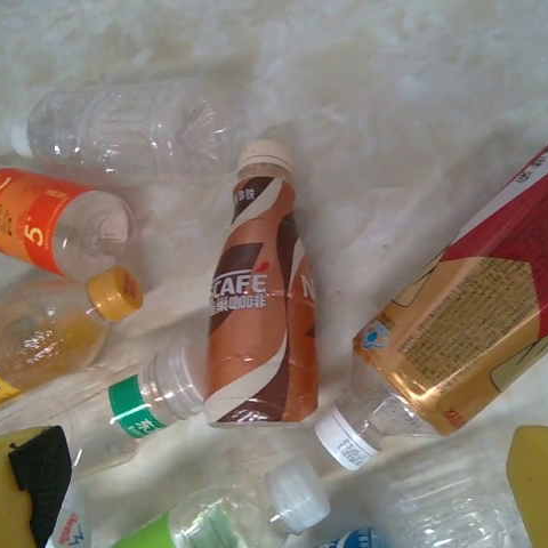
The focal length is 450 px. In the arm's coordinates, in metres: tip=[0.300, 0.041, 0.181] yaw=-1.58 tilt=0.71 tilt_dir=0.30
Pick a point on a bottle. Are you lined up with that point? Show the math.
Bottle: pixel (260, 362)
Spot straight below the gripper: (354, 408)
Error right in the picture ≈ -0.041 m
Error up in the picture ≈ 0.022 m
Picture right, in the arm's axes = (cos(yaw), sin(yaw)) = (cos(-1.58), sin(-1.58)) = (-0.009, -1.000)
Picture up, in the arm's axes = (-sin(yaw), cos(yaw)) = (1.000, -0.009)
Move = error right × picture right + error up × picture up = -0.041 × (-0.009, -1.000) + 0.022 × (1.000, -0.009) = (0.022, 0.041) m
Goal = tip + move = (0.300, 0.041) + (0.022, 0.041) = (0.322, 0.082) m
Distance to move = √(0.022² + 0.041²) = 0.047 m
Lined up (within 0.02 m)? 0.047 ≥ 0.02, so no
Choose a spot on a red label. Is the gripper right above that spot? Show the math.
Red label: pixel (17, 206)
Spot straight below the gripper: (354, 408)
Error right in the picture ≈ -0.190 m
Error up in the picture ≈ 0.113 m
Picture right, in the arm's axes = (cos(yaw), sin(yaw)) = (cos(-1.58), sin(-1.58)) = (-0.009, -1.000)
Picture up, in the arm's axes = (-sin(yaw), cos(yaw)) = (1.000, -0.009)
Move = error right × picture right + error up × picture up = -0.190 × (-0.009, -1.000) + 0.113 × (1.000, -0.009) = (0.115, 0.189) m
Goal = tip + move = (0.300, 0.041) + (0.115, 0.189) = (0.415, 0.230) m
Distance to move = √(0.115² + 0.189²) = 0.221 m
Lined up (within 0.02 m)? 0.221 ≥ 0.02, so no
